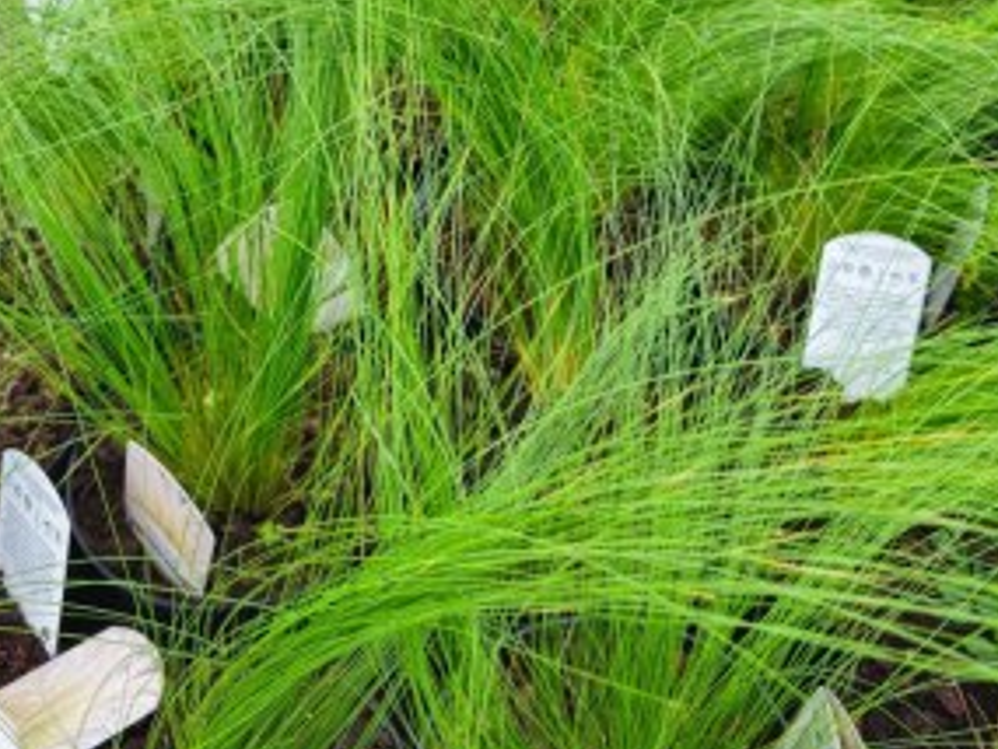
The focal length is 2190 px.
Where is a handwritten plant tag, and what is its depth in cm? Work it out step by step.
Pixel: (33, 544)
Edges: (19, 453), (47, 652)
Apparent span = √((47 - 19)² + (652 - 453)²) = 201 px
Real span ≈ 8.1 cm
Distance = focal length · real span / apparent span = 2190 · 8.1 / 201 = 88.3 cm
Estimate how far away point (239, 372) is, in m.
0.955
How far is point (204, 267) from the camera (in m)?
0.974
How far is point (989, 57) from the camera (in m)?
1.035
